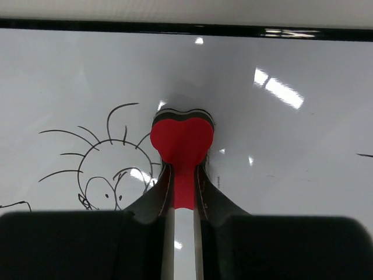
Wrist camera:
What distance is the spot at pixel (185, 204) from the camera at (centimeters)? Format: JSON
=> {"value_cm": 15.8}
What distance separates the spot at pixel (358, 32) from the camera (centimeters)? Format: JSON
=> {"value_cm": 11.6}
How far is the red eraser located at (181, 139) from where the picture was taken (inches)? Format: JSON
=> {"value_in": 5.4}
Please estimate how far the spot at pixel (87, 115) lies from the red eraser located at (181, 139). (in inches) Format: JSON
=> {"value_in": 2.9}
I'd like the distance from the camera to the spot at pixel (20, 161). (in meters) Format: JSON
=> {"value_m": 0.194}
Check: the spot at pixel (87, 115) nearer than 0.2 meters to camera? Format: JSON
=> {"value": true}
